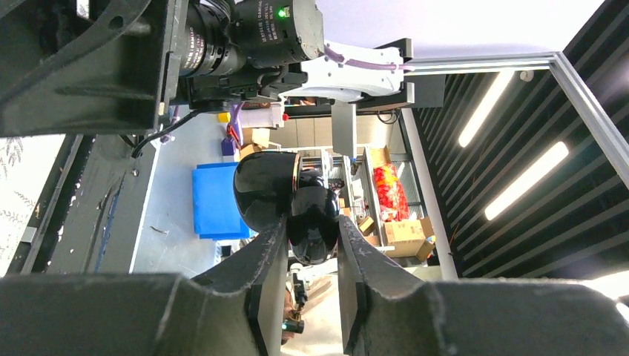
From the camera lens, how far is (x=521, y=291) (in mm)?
33

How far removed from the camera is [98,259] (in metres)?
0.34

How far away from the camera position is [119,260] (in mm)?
375

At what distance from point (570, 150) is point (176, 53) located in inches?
111.66

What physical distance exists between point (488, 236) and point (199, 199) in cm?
347.7

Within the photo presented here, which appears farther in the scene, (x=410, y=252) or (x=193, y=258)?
(x=410, y=252)

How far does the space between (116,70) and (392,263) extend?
18.6cm

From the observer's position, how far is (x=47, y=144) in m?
0.29

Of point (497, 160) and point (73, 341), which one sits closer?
point (73, 341)

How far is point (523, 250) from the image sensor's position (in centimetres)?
291.6

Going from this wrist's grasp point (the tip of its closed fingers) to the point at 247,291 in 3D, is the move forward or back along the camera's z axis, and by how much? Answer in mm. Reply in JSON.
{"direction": "back", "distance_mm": 87}

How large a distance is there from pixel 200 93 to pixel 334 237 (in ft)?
1.16

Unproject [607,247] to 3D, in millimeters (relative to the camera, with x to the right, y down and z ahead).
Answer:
(1924, 435, 2080)

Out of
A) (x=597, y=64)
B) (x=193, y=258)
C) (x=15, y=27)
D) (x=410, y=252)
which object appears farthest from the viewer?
(x=410, y=252)

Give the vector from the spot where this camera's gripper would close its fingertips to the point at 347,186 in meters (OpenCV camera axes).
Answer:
(0.435, 0.052, 4.244)

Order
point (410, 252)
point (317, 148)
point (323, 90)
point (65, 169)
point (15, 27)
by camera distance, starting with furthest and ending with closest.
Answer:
1. point (317, 148)
2. point (410, 252)
3. point (323, 90)
4. point (65, 169)
5. point (15, 27)

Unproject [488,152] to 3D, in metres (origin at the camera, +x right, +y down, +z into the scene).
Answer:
(1.798, -0.302, 3.306)

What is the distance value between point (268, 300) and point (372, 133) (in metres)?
4.91

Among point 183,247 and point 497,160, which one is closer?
point 183,247

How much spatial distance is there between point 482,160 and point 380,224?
1369 millimetres

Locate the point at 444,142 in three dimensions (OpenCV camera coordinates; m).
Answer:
(1.680, -0.514, 4.154)

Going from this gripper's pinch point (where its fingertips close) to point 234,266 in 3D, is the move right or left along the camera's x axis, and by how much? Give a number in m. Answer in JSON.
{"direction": "left", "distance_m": 0.020}

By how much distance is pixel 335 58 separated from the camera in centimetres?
38.5

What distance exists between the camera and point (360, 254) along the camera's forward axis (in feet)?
0.31

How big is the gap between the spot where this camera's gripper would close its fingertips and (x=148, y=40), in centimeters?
14.4

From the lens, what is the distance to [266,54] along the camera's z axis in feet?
0.84

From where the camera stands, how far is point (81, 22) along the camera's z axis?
0.20 meters
